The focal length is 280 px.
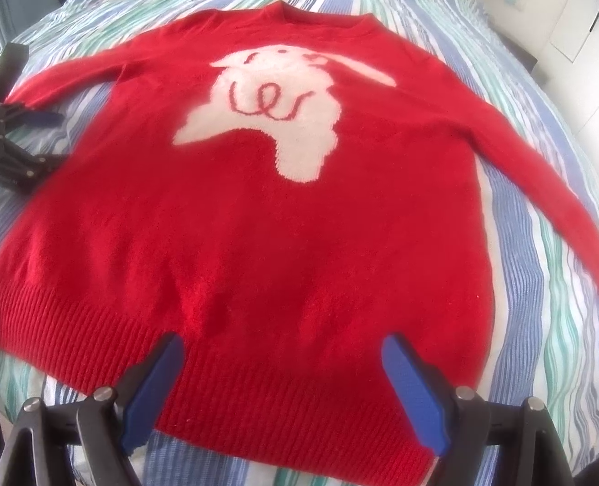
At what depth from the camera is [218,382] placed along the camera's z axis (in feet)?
0.388

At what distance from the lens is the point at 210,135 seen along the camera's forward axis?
18.2 cm

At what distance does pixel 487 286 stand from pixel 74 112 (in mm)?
392

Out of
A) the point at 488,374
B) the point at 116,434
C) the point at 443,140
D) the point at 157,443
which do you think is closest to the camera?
the point at 116,434

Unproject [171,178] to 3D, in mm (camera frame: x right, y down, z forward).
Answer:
(-80, -42, 162)

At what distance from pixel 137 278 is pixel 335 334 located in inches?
4.27

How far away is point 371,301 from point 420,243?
51 millimetres

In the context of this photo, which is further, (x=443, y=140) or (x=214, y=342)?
(x=443, y=140)

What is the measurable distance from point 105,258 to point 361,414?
0.166m

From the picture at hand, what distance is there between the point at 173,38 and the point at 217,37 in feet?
0.207

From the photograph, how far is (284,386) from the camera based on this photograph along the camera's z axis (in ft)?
0.399

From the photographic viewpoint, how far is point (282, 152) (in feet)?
0.588

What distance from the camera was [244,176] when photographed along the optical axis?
0.543 ft

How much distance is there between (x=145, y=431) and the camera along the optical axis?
6.1 centimetres

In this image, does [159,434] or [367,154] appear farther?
[367,154]

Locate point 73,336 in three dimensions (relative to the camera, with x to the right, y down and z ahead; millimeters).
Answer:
(-123, 50, 110)

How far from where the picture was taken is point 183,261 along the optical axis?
0.139m

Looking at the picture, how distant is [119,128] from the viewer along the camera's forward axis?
18.2cm

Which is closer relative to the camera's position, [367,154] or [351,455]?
[351,455]

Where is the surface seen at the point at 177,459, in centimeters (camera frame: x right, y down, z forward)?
(-6.0, 10.9, 10.0)

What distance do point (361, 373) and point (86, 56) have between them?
497 mm

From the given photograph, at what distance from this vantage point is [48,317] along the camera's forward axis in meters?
0.109

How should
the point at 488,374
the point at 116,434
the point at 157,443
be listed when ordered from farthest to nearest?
1. the point at 488,374
2. the point at 157,443
3. the point at 116,434
